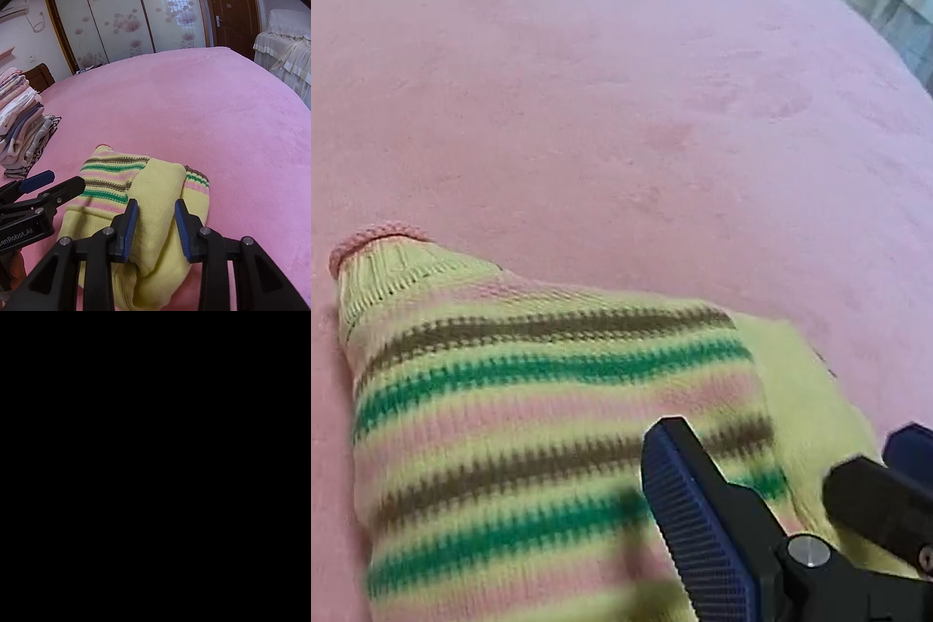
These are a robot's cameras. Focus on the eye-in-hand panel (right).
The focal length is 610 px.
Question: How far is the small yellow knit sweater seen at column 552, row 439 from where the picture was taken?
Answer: About 14.3 centimetres from the camera.

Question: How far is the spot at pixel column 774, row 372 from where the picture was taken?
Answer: About 19.2 centimetres from the camera.

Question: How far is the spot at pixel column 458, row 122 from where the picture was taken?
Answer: About 29.0 centimetres from the camera.

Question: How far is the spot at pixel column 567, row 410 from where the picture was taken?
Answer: About 15.1 centimetres from the camera.

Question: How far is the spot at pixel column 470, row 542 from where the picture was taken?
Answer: About 12.6 centimetres from the camera.

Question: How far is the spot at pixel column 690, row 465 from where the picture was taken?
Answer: About 10.8 centimetres from the camera.

